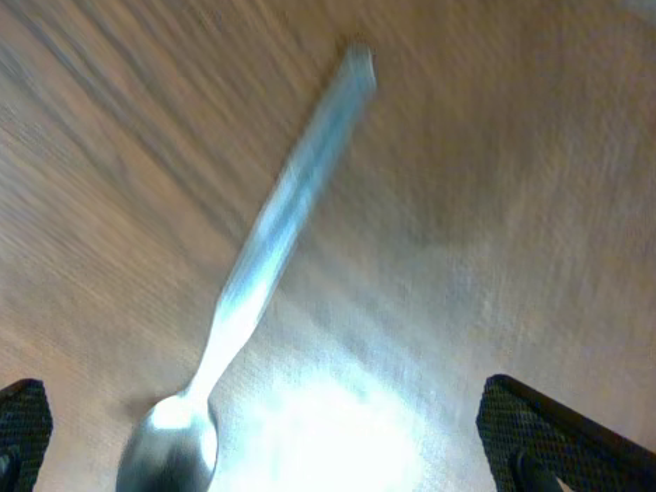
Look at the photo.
[request] To get the tool pointing straight at the spoon, which way do I go and by how much in centimeters?
[reply] The move is 2.9 centimeters left and 4.7 centimeters down.
[request] Let me know the depth of the spoon. Use centimeters.
[reply] Maybe 13.6 centimeters.
